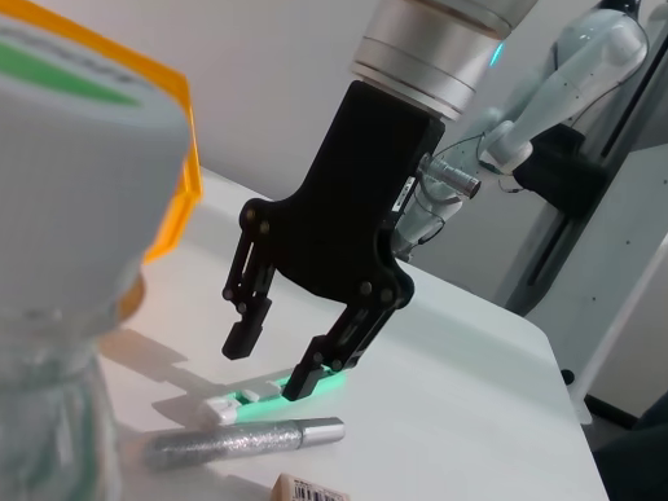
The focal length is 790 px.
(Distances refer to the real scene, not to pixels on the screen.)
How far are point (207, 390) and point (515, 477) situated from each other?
0.186 meters

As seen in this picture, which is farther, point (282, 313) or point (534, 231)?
point (534, 231)

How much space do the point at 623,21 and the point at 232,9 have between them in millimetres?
1319

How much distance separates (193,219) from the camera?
2.021 feet

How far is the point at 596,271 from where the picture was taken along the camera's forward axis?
1940mm

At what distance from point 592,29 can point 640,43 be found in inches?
4.87

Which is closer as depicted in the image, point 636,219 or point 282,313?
point 282,313

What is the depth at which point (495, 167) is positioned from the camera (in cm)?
185.5

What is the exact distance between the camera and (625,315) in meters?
1.974

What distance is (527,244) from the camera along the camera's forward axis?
2.058 meters

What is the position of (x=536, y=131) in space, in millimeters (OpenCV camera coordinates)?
(459, -271, 1829)

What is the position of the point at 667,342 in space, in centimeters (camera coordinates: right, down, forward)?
(113.3, 31.5, 275.6)

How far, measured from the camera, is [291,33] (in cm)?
76.8

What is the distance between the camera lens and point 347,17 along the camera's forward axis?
29.93 inches

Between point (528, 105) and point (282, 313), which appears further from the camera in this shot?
point (528, 105)

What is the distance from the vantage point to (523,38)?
7.865 feet

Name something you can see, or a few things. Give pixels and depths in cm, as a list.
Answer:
- knife [242,403]: 37.3 cm

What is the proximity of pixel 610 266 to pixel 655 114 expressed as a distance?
0.363 m
